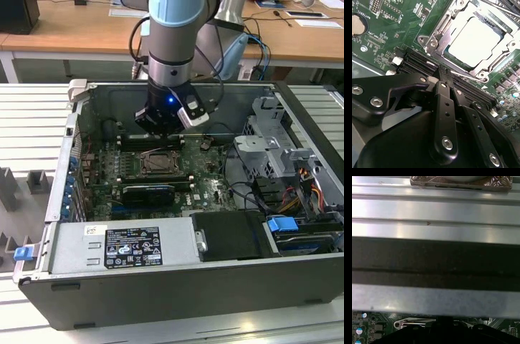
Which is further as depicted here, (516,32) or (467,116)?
(516,32)

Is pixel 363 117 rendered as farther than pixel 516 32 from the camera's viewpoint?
No

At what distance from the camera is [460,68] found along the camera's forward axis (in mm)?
166

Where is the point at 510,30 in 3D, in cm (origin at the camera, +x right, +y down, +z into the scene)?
(7.6, -5.4, 14.2)

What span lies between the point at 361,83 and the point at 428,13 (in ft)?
0.323

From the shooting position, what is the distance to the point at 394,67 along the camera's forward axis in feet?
0.503

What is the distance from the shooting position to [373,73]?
0.169 metres

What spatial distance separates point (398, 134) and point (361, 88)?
3.1 cm

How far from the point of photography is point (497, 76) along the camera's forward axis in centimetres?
17.6

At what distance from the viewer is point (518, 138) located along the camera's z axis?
221 mm

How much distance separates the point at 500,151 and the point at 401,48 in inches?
5.34

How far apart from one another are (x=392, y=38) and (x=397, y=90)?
87 mm

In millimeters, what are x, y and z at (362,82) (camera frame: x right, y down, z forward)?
(-41, -1, 76)

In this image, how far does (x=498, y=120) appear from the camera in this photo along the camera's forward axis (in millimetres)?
214

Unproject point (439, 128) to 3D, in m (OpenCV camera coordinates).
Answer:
(0.002, 0.022, 0.069)

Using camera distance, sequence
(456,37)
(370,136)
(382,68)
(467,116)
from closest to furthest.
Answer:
1. (370,136)
2. (467,116)
3. (456,37)
4. (382,68)

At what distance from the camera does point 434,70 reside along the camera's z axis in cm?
17.3

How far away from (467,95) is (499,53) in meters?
0.069

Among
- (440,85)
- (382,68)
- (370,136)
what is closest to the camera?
(370,136)

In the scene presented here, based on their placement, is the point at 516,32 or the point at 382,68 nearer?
the point at 516,32

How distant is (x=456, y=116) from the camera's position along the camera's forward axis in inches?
4.13

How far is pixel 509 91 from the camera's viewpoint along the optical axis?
0.620ft
